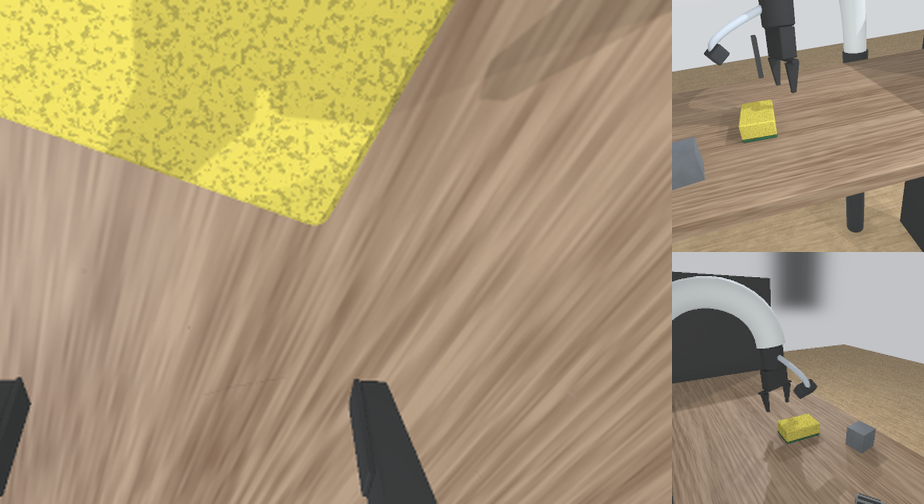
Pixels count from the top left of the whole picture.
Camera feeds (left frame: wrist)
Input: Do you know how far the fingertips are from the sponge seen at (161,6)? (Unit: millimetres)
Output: 77 millimetres.
